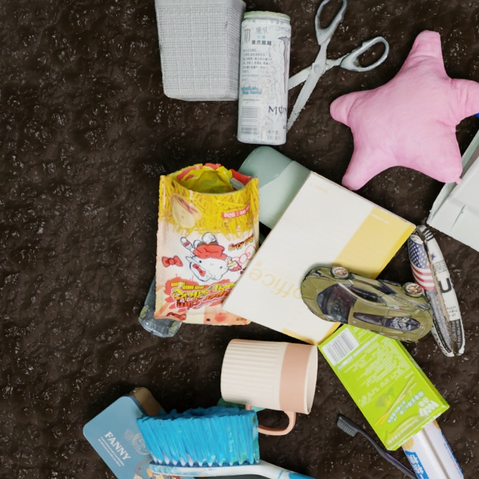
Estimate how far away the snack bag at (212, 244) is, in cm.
78.3
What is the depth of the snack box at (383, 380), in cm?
80.3
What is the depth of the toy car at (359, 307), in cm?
77.4
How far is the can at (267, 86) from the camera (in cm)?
78.6
